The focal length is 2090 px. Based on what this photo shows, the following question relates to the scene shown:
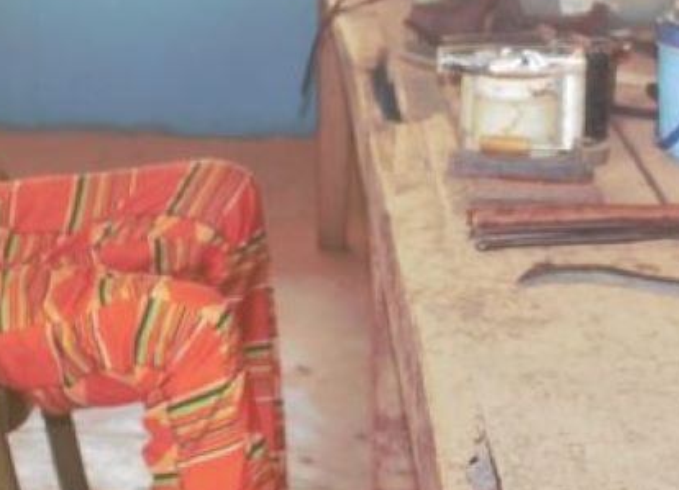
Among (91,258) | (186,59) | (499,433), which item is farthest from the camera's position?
(186,59)

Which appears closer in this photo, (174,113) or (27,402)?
(27,402)

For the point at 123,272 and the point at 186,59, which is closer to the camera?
the point at 123,272

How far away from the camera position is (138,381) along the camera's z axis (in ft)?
6.94

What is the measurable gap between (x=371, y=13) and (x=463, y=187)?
0.88m

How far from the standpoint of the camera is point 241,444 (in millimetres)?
2106

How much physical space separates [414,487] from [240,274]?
1.08ft

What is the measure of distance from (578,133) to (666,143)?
0.40 ft

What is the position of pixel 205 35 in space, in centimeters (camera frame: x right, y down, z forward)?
(-32, -50, 496)

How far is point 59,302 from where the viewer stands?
2.16 meters

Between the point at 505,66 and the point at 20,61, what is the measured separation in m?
3.09

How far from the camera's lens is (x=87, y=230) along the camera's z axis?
250 centimetres

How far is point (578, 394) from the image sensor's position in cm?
148

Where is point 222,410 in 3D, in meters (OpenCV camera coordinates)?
(-0.12, 0.17, 2.10)

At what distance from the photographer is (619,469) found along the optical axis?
4.46 ft

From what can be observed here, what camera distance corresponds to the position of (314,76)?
473 centimetres

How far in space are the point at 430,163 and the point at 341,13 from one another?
2.63 ft

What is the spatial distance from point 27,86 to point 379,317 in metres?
2.86

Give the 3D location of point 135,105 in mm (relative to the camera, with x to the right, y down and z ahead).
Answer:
(-489, -334, 5001)

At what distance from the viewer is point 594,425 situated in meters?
1.43

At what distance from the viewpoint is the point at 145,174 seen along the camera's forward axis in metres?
2.56

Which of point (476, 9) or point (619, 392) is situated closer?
point (619, 392)

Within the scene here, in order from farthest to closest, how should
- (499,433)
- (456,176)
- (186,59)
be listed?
(186,59)
(456,176)
(499,433)
